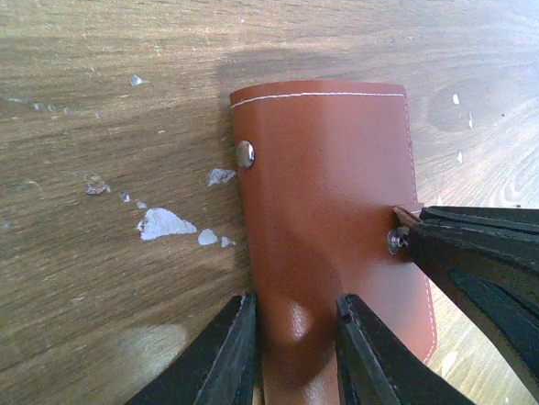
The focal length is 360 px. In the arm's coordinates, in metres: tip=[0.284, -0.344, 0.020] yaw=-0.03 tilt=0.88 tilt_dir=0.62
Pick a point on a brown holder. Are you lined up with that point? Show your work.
Brown holder: at (323, 185)
Going straight down, the gripper lands at: (294, 317)
Offset right in the image ≈ 0.006 m
Offset up in the image ≈ 0.034 m
Image right, in the arm's axes = (cos(yaw), sin(yaw)) = (cos(-0.03), sin(-0.03)) = (1.000, -0.030)
Image up, in the arm's axes = (-sin(yaw), cos(yaw)) = (0.030, 1.000)
Move = offset right × image right + offset up × image up = 0.006 × (1.000, -0.030) + 0.034 × (0.030, 1.000) = (0.007, 0.034) m
New position = tip + move = (0.284, -0.344) + (0.007, 0.034) = (0.291, -0.310) m
Distance to move = √(0.007² + 0.034²) = 0.035 m
Lined up (within 0.02 m)? 0.035 ≥ 0.02, so no
